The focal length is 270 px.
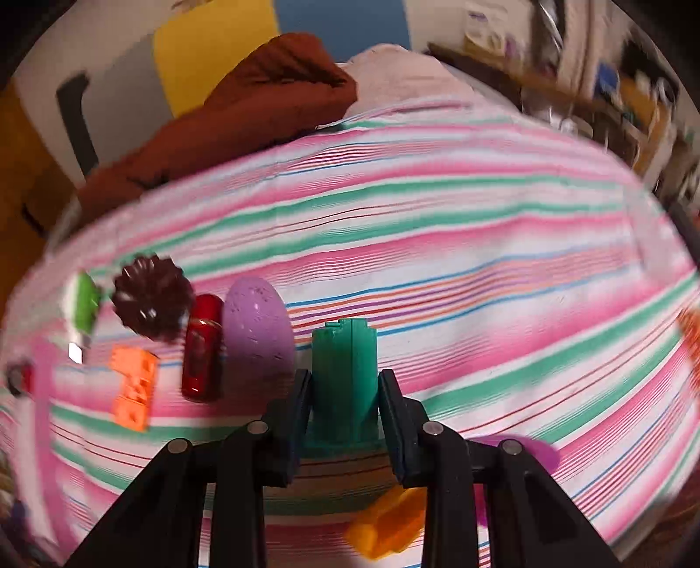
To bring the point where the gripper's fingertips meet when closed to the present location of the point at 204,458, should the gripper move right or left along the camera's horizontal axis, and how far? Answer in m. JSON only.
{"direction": "left", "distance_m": 0.044}

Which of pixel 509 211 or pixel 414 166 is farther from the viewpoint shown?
pixel 414 166

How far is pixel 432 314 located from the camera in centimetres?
16.2

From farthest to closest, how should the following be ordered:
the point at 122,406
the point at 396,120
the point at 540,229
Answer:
the point at 396,120 > the point at 540,229 > the point at 122,406

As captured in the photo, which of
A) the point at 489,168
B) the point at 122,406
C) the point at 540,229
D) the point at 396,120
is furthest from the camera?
the point at 396,120

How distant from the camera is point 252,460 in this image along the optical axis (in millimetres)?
61

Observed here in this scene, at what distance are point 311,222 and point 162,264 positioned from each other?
0.119 meters

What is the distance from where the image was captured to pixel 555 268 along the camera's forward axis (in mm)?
163

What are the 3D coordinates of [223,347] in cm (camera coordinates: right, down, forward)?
(-8.0, 2.8, 16.4)

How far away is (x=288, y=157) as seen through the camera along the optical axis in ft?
0.842

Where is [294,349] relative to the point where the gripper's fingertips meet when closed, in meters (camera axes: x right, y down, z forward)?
(-0.029, -0.011, 0.019)

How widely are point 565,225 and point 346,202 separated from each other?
20.8 centimetres

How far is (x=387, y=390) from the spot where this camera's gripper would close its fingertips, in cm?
3.4

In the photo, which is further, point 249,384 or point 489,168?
point 489,168

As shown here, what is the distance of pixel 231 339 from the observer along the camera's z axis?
0.477ft

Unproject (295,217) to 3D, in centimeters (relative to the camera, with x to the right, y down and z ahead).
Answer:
(-4.0, -7.2, 21.3)

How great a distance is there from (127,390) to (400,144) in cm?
33.4

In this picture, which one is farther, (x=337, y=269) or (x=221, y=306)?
(x=337, y=269)

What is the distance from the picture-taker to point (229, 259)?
20.1cm

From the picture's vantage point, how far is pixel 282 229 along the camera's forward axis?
20.9cm

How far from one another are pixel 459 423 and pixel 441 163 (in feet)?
0.754

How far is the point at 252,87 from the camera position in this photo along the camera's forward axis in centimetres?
31.6

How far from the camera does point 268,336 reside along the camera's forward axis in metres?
0.144

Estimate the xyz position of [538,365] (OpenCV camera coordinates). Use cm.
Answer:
(12.2, 3.8, 13.3)

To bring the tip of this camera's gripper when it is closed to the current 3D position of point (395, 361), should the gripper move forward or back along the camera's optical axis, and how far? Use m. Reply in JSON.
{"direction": "forward", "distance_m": 0.022}

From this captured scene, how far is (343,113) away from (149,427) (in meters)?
0.346

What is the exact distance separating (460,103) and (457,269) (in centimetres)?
31.3
